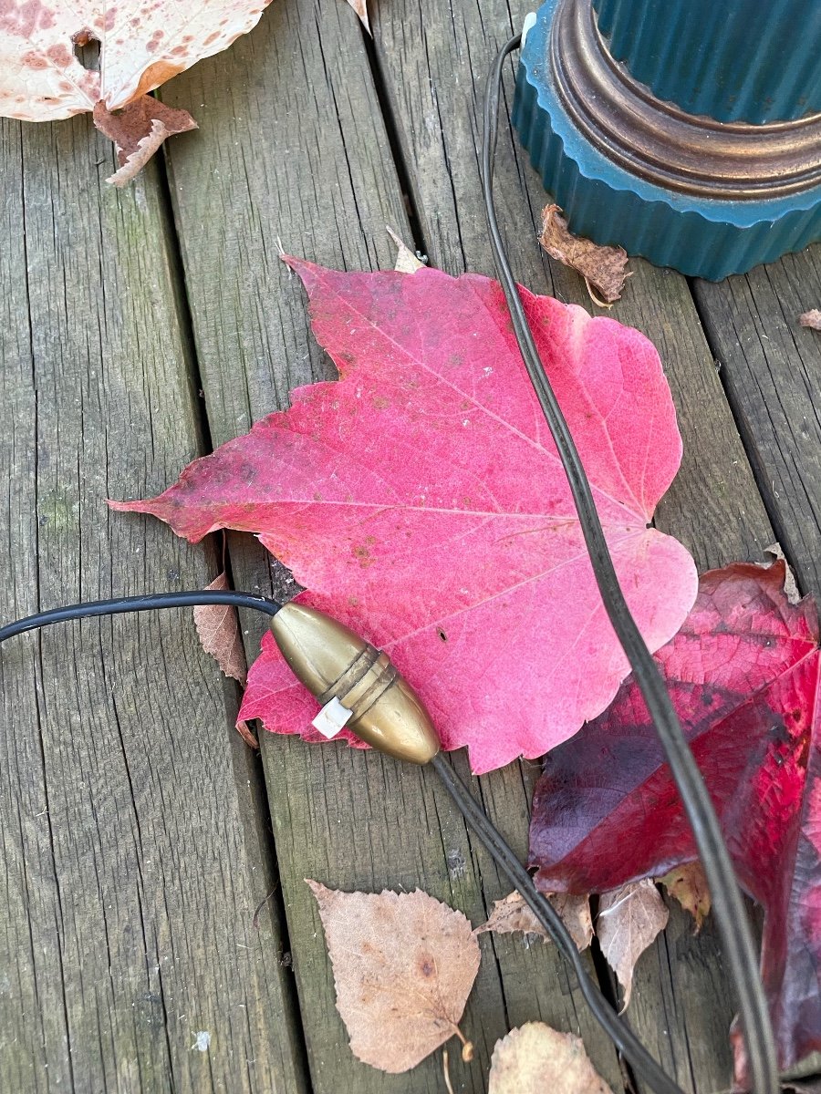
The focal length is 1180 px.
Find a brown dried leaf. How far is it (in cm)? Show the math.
Position in the image: (398, 970)
Edges: (376, 893), (421, 1057)
Span in pixels = sqrt((421 - 376)^2 + (1057 - 893)^2) = 170 px
Real span: about 5.0 cm
Depth = focal length * real span / span in pixels = 1180 * 5.0 / 170 = 34.7 cm
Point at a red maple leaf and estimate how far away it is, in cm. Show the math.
Position in the image: (455, 503)
Edges: (289, 258), (618, 687)
Span in pixels = sqrt((618 - 289)^2 + (687 - 258)^2) = 541 px
Real span: about 16.6 cm
Depth = focal length * real span / span in pixels = 1180 * 16.6 / 541 = 36.2 cm
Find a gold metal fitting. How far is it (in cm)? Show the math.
Position in the image: (356, 683)
Edges: (279, 611), (434, 755)
Span in pixels = sqrt((434 - 279)^2 + (755 - 611)^2) = 212 px
Real span: about 6.1 cm
Depth = focal length * real span / span in pixels = 1180 * 6.1 / 212 = 34.0 cm
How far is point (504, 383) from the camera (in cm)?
36.9
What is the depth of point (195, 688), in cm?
38.2
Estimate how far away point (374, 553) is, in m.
0.360
